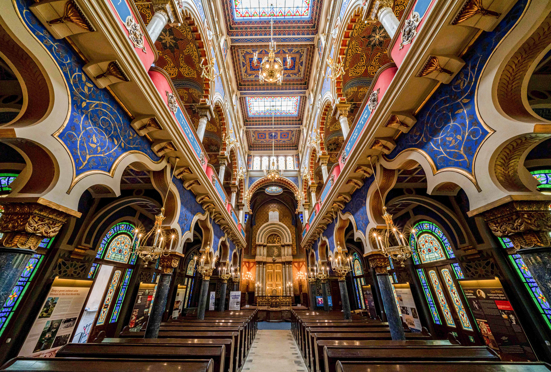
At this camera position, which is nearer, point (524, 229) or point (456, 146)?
point (524, 229)

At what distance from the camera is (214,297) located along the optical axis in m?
14.8

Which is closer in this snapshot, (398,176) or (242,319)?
(398,176)

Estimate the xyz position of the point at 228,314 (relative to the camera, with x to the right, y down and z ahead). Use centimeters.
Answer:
(-216, 592, 955)

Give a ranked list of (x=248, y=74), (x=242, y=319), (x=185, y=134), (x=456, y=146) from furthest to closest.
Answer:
(x=248, y=74)
(x=242, y=319)
(x=185, y=134)
(x=456, y=146)

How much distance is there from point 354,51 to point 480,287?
8.80 m

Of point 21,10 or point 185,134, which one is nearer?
point 21,10

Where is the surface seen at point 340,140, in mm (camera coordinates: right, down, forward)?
(3967, -2794, 12648)

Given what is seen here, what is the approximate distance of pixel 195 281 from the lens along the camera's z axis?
14.0 m

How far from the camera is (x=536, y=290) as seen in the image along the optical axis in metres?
4.72

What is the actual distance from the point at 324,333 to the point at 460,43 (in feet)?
18.6

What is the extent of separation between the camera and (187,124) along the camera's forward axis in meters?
5.40

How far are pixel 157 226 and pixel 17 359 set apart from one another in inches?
95.1

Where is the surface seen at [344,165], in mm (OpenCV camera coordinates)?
(1894, -571, 5707)

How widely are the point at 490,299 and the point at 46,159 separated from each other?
959 cm

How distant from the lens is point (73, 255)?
6.21m

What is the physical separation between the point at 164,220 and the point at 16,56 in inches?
160

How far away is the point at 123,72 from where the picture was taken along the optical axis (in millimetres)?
3043

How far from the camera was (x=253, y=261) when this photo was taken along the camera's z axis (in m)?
18.3

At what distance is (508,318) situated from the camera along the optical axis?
16.7 ft

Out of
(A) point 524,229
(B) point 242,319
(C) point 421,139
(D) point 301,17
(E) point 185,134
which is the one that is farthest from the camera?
(D) point 301,17

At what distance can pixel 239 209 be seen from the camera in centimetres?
1434

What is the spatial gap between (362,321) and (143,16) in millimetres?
12269
